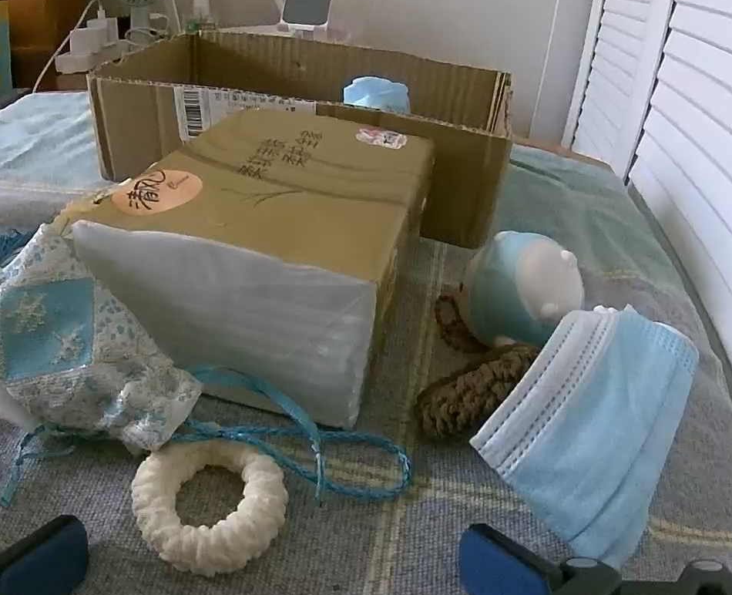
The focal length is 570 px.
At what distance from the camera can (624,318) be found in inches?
7.06

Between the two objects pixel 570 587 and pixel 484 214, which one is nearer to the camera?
pixel 570 587

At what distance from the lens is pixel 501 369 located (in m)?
0.157

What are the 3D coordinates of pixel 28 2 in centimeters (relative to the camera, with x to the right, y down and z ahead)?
(-51.8, -51.7, 74.5)

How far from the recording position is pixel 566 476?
146 millimetres

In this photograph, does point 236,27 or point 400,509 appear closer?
point 400,509

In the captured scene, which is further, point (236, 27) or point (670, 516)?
point (236, 27)

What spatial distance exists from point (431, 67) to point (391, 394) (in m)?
0.256

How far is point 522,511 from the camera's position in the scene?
0.163 m

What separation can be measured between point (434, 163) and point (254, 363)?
0.459 feet

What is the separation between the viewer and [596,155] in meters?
0.738

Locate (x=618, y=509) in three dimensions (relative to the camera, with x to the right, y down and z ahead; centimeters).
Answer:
(7.3, 5.5, 14.3)

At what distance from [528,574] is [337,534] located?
68mm

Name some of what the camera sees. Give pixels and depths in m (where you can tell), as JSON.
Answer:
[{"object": "blue face mask", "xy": [595, 435], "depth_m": 0.151}, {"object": "tissue pack", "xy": [280, 252], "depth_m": 0.155}, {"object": "open cardboard box", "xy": [465, 167], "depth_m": 0.267}, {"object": "patterned blue pouch", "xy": [78, 348], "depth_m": 0.148}, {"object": "knitted white ring", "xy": [209, 510]}]

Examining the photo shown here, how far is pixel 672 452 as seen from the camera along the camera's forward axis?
0.191 metres

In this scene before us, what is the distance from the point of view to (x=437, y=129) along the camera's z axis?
0.851ft

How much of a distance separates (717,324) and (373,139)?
0.220m

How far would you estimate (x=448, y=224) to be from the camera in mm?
287
